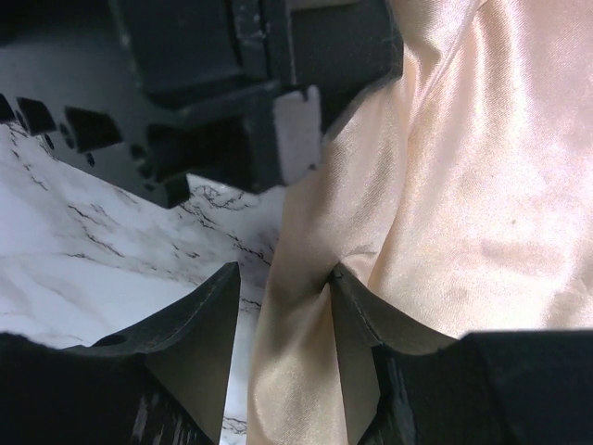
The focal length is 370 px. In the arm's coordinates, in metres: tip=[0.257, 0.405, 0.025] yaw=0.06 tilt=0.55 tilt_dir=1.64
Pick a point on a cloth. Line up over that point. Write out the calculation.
Cloth: pixel (451, 192)
Where the gripper would land: (284, 272)
Offset right in the picture ≈ 0.068 m
Offset up in the picture ≈ 0.031 m
Picture right, in the arm's axes = (cos(yaw), sin(yaw)) = (cos(0.06), sin(0.06)) = (0.998, 0.060)
Picture up, in the arm's axes = (-sin(yaw), cos(yaw)) = (-0.060, 0.998)
Move = offset right · picture right + offset up · picture up = 0.068 · (0.998, 0.060) + 0.031 · (-0.060, 0.998) = (0.066, 0.035) m
Target = tip + move = (0.257, 0.405) + (0.066, 0.035) = (0.323, 0.440) m
Length of the move = √(0.066² + 0.035²) = 0.075 m
Already lined up (within 0.02 m)? 0.075 ≥ 0.02, so no
